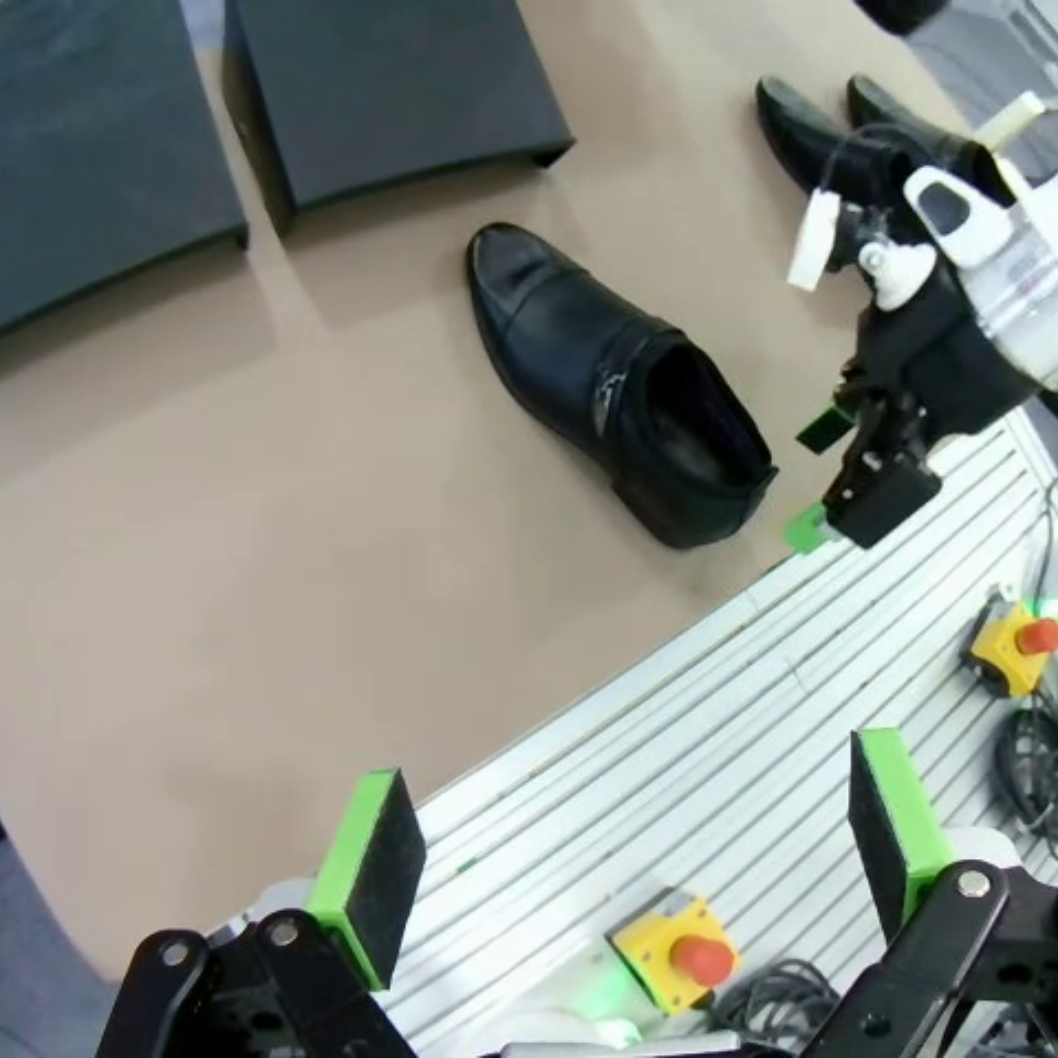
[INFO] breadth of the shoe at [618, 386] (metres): 0.102
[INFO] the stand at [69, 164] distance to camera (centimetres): 36.5
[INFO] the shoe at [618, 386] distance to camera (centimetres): 48.4
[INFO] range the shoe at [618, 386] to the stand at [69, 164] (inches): 14.8
